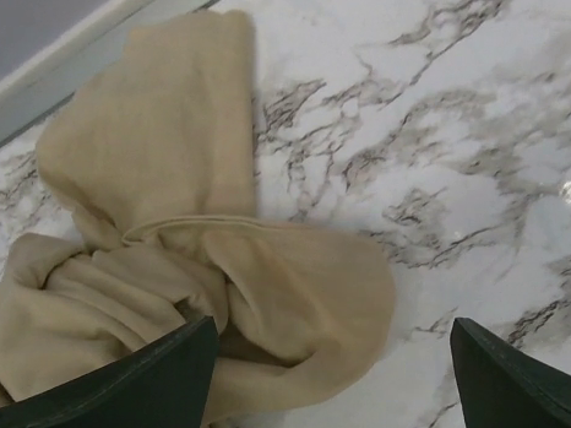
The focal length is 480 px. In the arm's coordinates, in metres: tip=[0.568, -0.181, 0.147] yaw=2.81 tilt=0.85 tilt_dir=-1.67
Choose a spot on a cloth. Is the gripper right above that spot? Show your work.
Cloth: at (146, 155)
Spot straight below the gripper: (388, 295)
Gap right in the picture ≈ -0.139 m
Gap up in the picture ≈ 0.077 m
Picture right, in the arm's axes = (cos(yaw), sin(yaw)) = (cos(2.81), sin(2.81)) = (-0.946, 0.326)
Picture up, in the arm's axes = (-sin(yaw), cos(yaw)) = (-0.326, -0.946)
Move = gap right · picture right + gap up · picture up = -0.139 · (-0.946, 0.326) + 0.077 · (-0.326, -0.946) = (0.106, -0.118) m
Goal = tip + move = (0.568, -0.181) + (0.106, -0.118) = (0.674, -0.299) m
Distance to move = √(0.106² + (-0.118)²) = 0.159 m
Lined up (within 0.02 m)? 0.159 ≥ 0.02, so no
